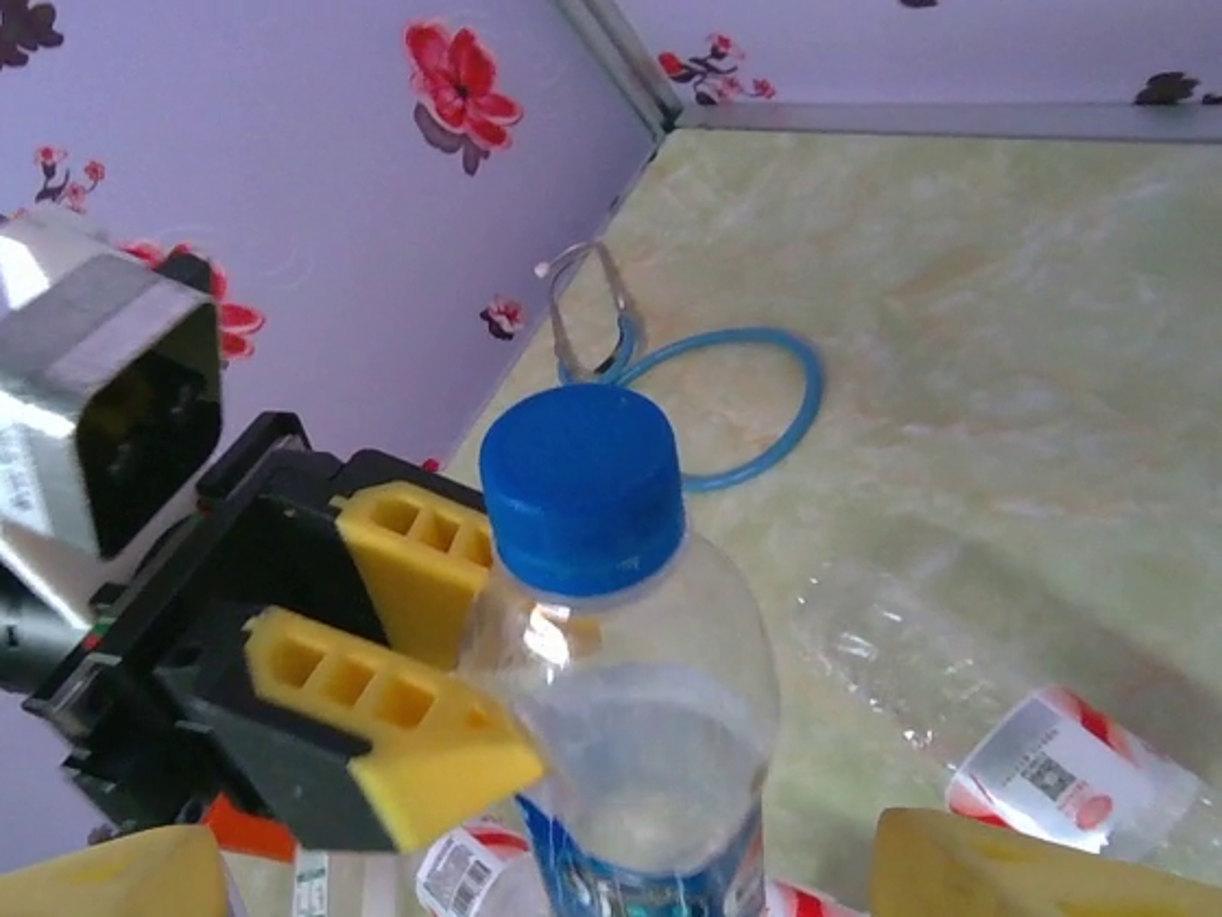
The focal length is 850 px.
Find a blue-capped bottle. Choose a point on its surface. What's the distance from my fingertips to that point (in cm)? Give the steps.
Where the fingertips would meet: at (545, 858), depth ≈ 9.3 cm
Blue-capped bottle: at (614, 627), depth ≈ 13.2 cm
Forward = object depth - fingertip depth = 13.2 - 9.3 = 3.9 cm
Right of the fingertips ≈ 1.1 cm
Down from the fingertips ≈ -2.1 cm
Straight-line distance = √(forward² + right² + down²) = √(3.9² + 1.1² + (-2.1)²) = 4.6 cm
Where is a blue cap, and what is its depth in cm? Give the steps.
Location: (579, 459)
Opposite edges: (569, 385), (595, 595)
Apparent span = √((595 - 569)² + (595 - 385)²) = 212 px
Real span ≈ 3.3 cm
Distance = focal length · real span / apparent span = 850 · 3.3 / 212 = 13.2 cm
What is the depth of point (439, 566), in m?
0.20
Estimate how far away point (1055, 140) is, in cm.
47.2
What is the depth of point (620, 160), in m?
0.76
